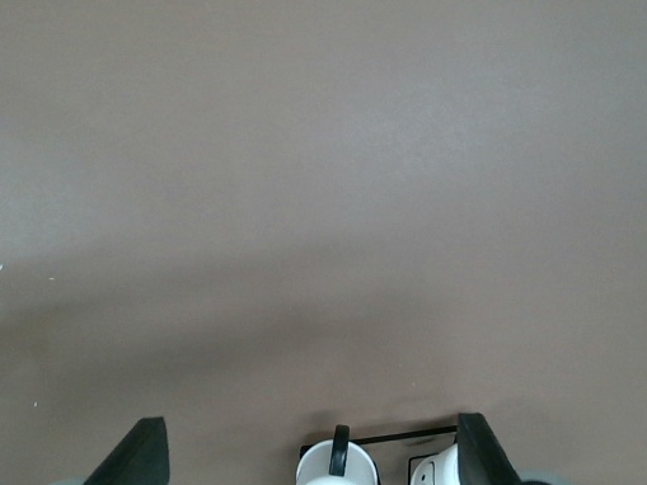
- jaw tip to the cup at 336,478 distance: 37.8 cm
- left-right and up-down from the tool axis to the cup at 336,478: right by 0.3 cm, down by 21.5 cm
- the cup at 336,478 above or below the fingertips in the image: below
